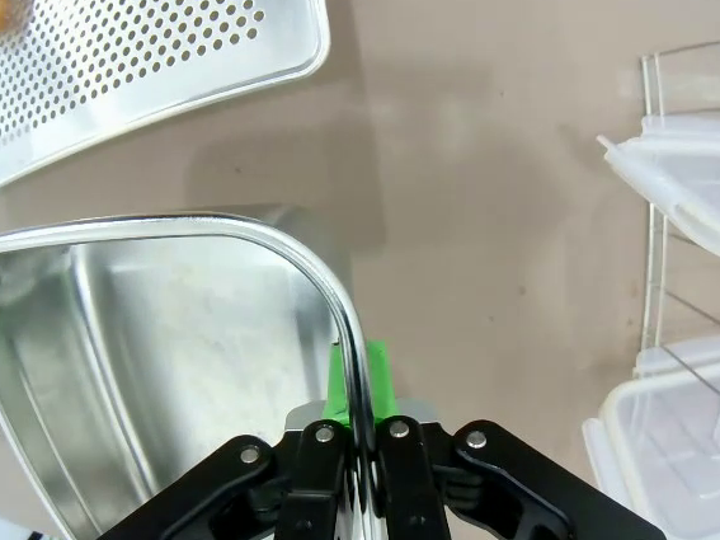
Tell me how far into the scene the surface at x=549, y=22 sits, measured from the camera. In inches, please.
~9.3in
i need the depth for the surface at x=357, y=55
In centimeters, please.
~25.7cm
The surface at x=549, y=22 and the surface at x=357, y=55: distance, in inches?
~4.7in
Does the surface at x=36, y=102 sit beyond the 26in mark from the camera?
no
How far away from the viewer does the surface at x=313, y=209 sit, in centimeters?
~28.5cm
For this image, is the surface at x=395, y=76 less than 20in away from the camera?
yes
